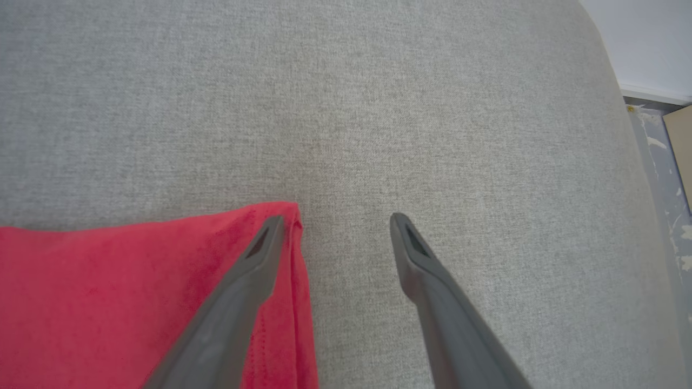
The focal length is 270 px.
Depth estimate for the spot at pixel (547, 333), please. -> roughly 14.6 cm
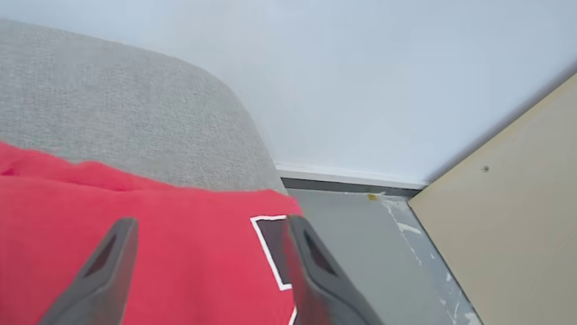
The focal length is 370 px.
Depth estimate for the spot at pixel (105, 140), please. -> roughly 22.1 cm
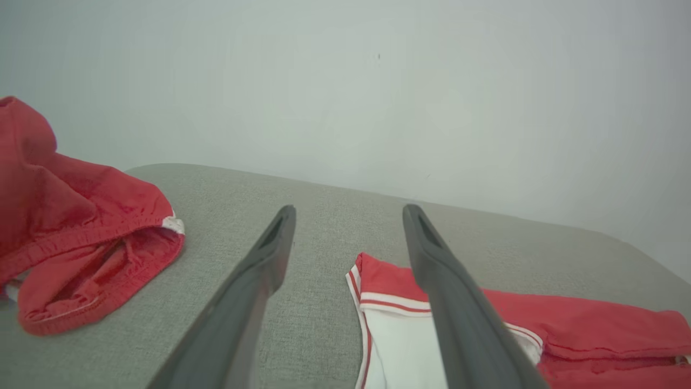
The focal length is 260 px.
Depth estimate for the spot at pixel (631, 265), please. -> roughly 45.1 cm
